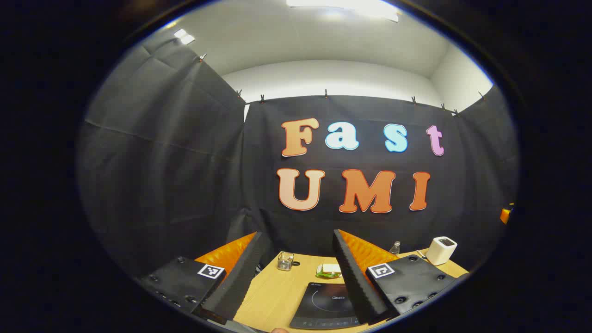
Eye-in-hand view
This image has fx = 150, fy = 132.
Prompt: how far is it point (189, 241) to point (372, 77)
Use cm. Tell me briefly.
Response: Best guess: 219.4 cm.

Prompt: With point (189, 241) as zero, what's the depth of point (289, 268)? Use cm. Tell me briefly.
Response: 9.3 cm more distance.

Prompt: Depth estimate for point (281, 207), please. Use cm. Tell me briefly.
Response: 94.1 cm, roughly.

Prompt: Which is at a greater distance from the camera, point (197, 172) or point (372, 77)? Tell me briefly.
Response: Point (372, 77).

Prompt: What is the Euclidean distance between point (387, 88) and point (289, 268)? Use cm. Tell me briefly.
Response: I'd say 199.3 cm.

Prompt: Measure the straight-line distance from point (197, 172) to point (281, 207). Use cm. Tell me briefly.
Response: It's about 57.9 cm.

